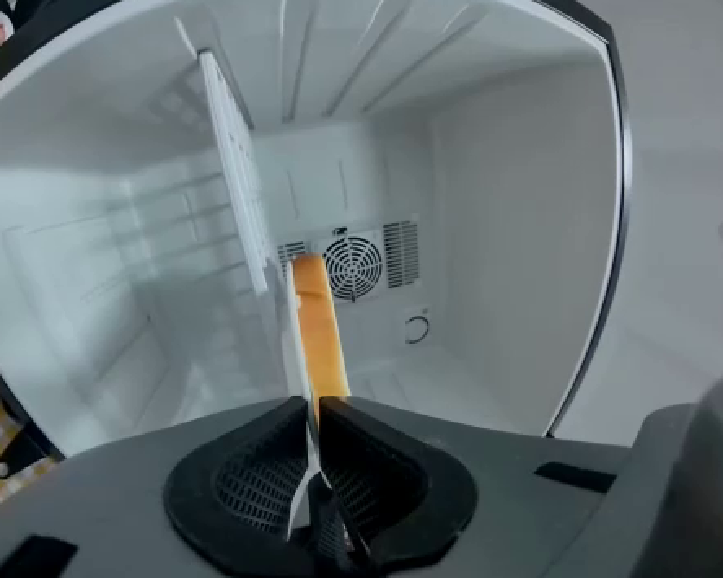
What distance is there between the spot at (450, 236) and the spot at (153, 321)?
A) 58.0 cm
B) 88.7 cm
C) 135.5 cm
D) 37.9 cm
D) 37.9 cm
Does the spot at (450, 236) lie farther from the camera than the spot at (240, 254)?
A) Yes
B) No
A) Yes
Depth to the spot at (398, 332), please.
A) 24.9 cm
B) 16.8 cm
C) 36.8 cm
C) 36.8 cm
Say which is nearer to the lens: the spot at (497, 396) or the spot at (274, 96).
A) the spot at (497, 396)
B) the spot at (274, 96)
B) the spot at (274, 96)
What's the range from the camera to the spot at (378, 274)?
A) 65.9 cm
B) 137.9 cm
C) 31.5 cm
C) 31.5 cm
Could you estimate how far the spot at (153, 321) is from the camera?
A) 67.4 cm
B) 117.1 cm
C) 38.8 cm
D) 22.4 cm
D) 22.4 cm
